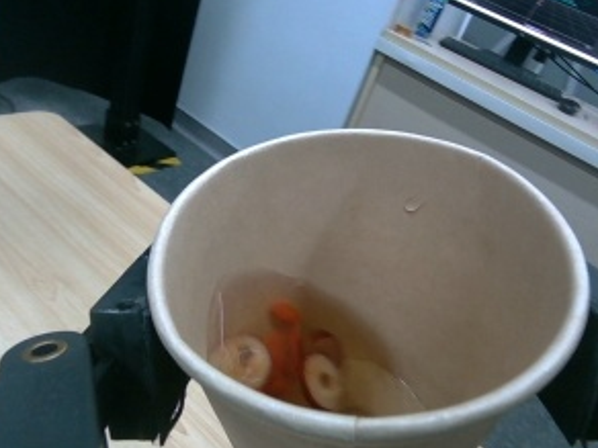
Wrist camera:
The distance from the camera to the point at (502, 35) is 1.73 m.
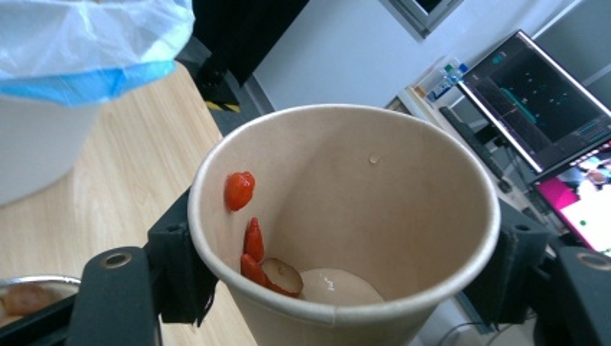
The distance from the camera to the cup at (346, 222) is 0.14 m.
